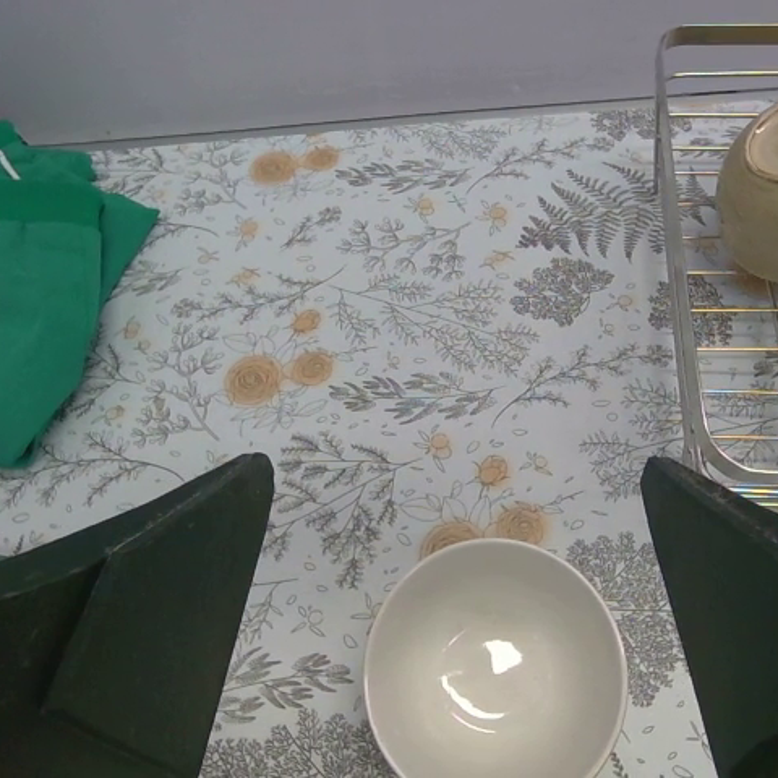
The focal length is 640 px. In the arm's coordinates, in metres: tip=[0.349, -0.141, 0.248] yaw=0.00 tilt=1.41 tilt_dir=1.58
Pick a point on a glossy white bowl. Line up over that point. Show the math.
Glossy white bowl: pixel (495, 668)
Going straight down, the gripper lands at: (470, 637)
Error right in the picture ≈ 0.013 m
Error up in the picture ≈ -0.015 m
Picture right, in the arm's axes = (cos(yaw), sin(yaw)) = (cos(0.00), sin(0.00)) = (1.000, 0.000)
Picture up, in the arm's axes = (-sin(yaw), cos(yaw)) = (0.000, 1.000)
Move = error right * picture right + error up * picture up = 0.013 * (1.000, 0.000) + (-0.015) * (0.000, 1.000) = (0.013, -0.015) m
Goal = tip + move = (0.349, -0.141) + (0.013, -0.015) = (0.362, -0.156) m
Length of the move = sqrt(0.013^2 + (-0.015)^2) = 0.01985 m
Already lined up (within 0.02 m)? 0.01985 < 0.02, so yes
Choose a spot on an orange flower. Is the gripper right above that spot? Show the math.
Orange flower: pixel (253, 380)
Going straight down, the gripper lands at: (470, 637)
Error right in the picture ≈ -0.147 m
Error up in the picture ≈ 0.165 m
Picture right, in the arm's axes = (cos(yaw), sin(yaw)) = (cos(0.00), sin(0.00)) = (1.000, 0.000)
Picture up, in the arm's axes = (-sin(yaw), cos(yaw)) = (0.000, 1.000)
Move = error right * picture right + error up * picture up = -0.147 * (1.000, 0.000) + 0.165 * (0.000, 1.000) = (-0.147, 0.165) m
Goal = tip + move = (0.349, -0.141) + (-0.147, 0.165) = (0.202, 0.024) m
Length of the move = sqrt((-0.147)^2 + 0.165^2) = 0.221 m
Lined up (within 0.02 m)? 0.221 >= 0.02, so no
